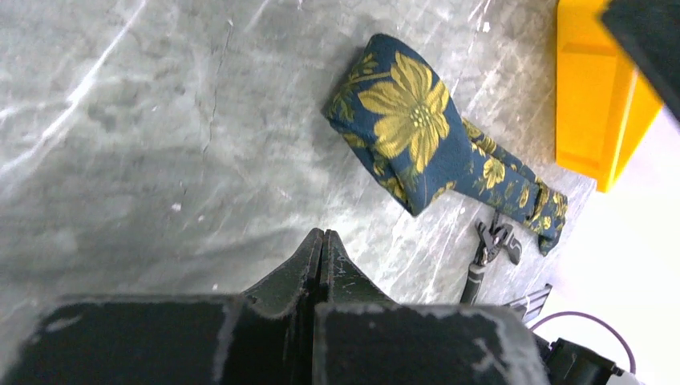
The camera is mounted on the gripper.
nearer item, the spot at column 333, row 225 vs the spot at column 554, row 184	spot at column 333, row 225
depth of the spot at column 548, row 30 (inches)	10.9
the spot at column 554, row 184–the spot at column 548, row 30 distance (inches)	9.6
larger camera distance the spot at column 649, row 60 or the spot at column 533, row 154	spot at column 533, row 154
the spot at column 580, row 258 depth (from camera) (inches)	27.7
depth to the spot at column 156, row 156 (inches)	4.6
